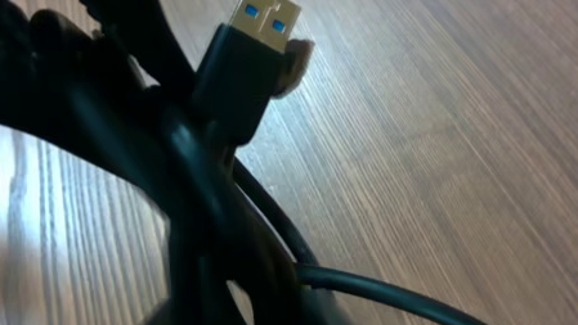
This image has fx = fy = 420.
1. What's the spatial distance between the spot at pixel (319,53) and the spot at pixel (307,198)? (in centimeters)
around 13.1 centimeters
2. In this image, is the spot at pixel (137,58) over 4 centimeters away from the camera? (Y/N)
Y
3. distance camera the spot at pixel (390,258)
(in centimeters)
around 29.8 centimeters
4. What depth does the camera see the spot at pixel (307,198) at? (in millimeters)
around 316 millimeters
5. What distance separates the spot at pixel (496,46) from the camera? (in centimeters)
around 36.0 centimeters
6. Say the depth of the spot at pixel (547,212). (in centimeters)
around 30.8 centimeters
